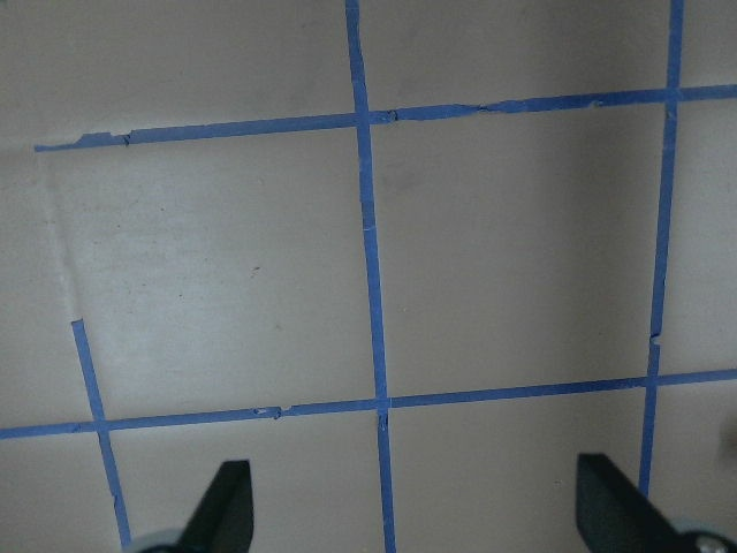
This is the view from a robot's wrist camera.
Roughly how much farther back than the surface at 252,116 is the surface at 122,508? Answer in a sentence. The distance from the camera to the surface at 122,508 exceeds that to the surface at 252,116 by 3.4 inches.
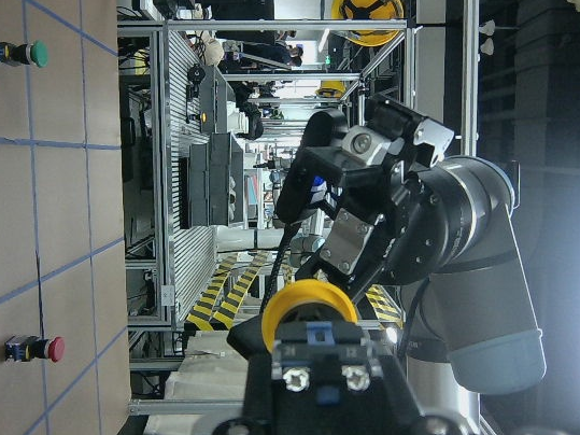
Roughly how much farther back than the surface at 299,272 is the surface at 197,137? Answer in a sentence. The distance from the camera to the surface at 197,137 exceeds that to the surface at 299,272 by 81.6 inches.
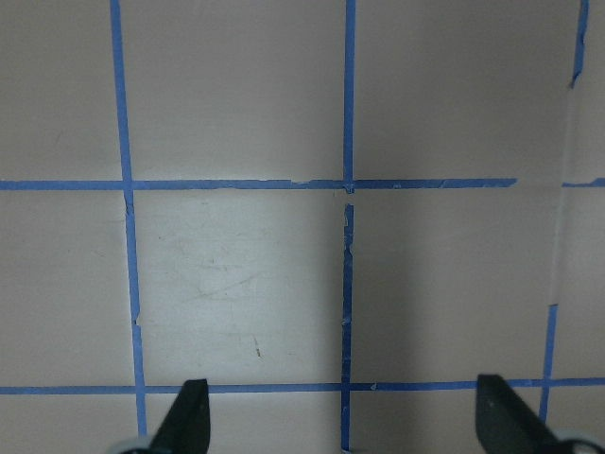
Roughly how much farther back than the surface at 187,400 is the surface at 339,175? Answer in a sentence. The distance from the camera to the surface at 339,175 exceeds that to the surface at 187,400 by 13.7 inches.
